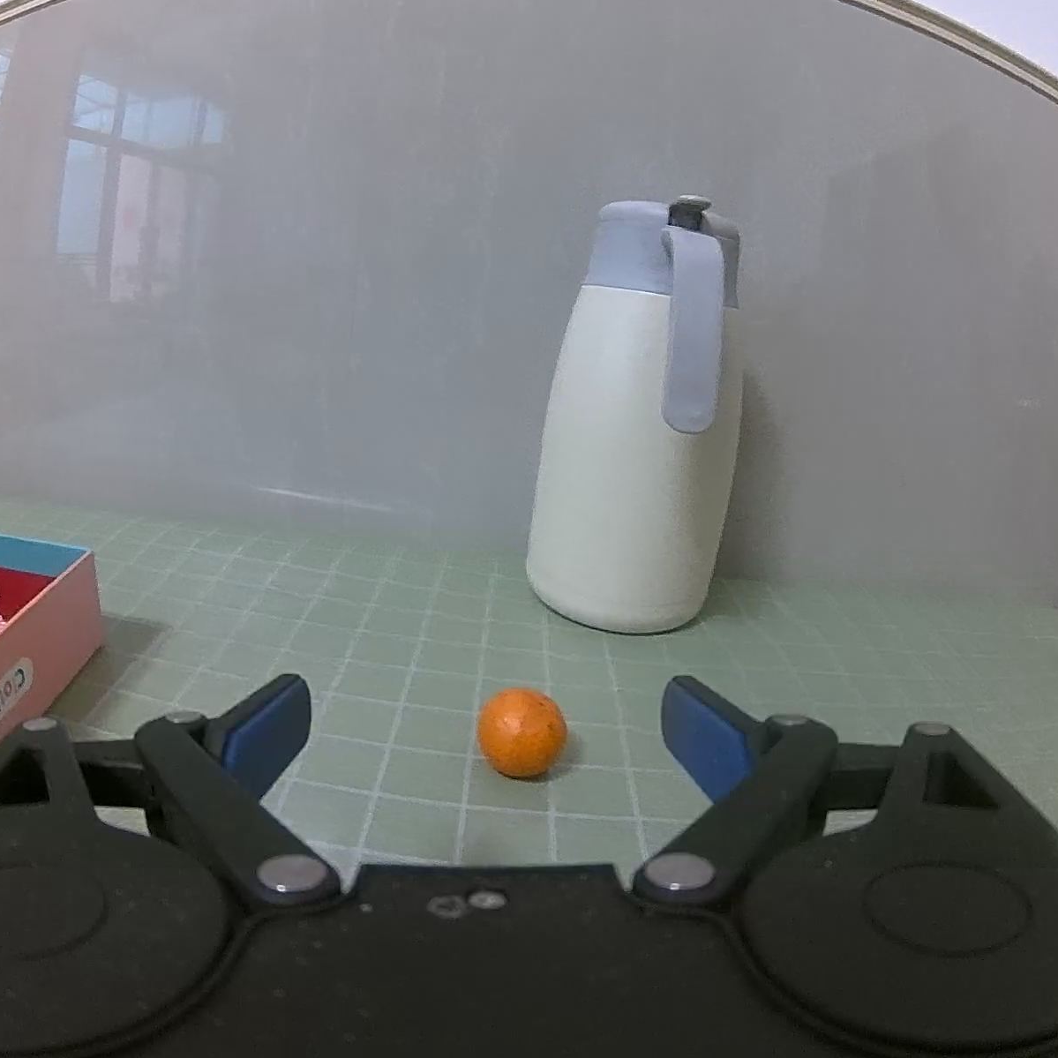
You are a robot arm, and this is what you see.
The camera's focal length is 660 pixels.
Query: Suppose the white bottle at (643, 405) exactly fills one box and the small orange at (521, 731) exactly fills another. Which box holds the white bottle at (643, 405), the smaller box or the bigger box?
Result: The bigger box.
Query: If the gripper ignored the item closer to the image's top edge, which of the small orange at (521, 731) or the white bottle at (643, 405) would it pick?
Result: The small orange.
